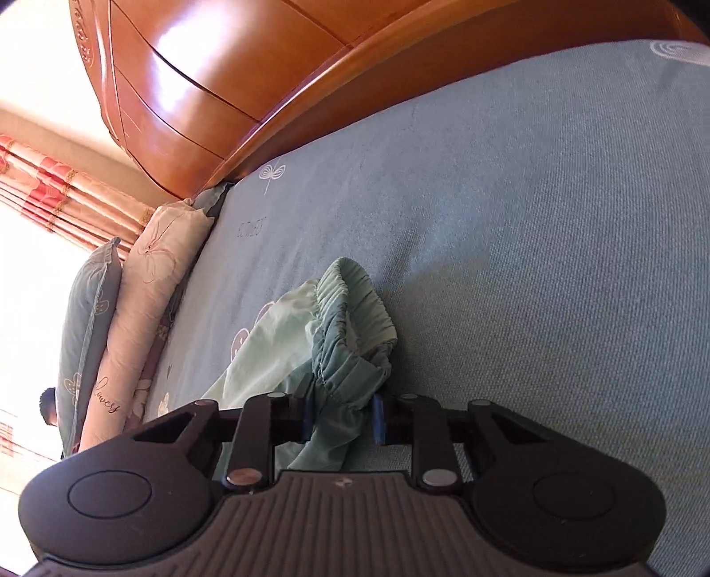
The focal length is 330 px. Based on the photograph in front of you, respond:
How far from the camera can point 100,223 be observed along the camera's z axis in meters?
1.742

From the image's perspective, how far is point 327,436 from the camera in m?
0.135

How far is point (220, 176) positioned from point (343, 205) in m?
0.582

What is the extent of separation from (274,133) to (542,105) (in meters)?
0.387

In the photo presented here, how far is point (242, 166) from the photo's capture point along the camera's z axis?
63.3 centimetres

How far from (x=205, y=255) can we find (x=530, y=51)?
2.445 feet

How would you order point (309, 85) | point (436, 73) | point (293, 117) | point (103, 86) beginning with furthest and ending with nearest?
1. point (103, 86)
2. point (293, 117)
3. point (309, 85)
4. point (436, 73)

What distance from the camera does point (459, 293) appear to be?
0.525ft

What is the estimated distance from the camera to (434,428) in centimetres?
8.0

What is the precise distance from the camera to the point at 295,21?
227mm

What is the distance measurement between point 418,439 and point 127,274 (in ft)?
3.140

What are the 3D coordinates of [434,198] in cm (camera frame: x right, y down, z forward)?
(5.7, -6.8, 19.8)

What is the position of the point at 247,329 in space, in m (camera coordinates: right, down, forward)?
(-0.106, 0.026, 0.355)

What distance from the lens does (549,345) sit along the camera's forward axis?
0.115m

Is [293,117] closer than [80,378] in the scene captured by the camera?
Yes

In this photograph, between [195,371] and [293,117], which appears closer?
[293,117]

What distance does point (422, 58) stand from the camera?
210mm

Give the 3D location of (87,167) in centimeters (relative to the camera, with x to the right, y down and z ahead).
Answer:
(-178.7, -96.0, 163.8)

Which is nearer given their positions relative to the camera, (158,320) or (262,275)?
(262,275)

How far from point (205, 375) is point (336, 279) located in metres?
0.337

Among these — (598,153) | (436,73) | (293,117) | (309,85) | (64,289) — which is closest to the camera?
(598,153)

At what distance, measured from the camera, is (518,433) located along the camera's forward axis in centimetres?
7.4

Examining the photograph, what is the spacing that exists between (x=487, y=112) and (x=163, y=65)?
0.517m
